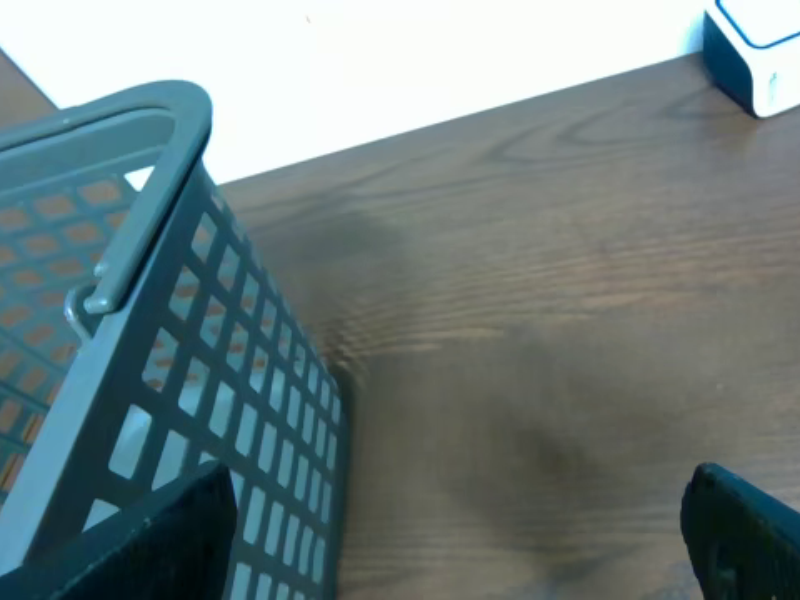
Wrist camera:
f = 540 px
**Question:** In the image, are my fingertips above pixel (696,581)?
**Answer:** Yes.

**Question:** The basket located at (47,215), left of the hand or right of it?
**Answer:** Left.

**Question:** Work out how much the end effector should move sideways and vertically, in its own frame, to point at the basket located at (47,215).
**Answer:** 0.265 m left, 0.032 m down.

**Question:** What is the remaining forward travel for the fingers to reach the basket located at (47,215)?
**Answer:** 0.266 m.

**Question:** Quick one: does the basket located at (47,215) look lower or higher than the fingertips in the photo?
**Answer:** Higher.

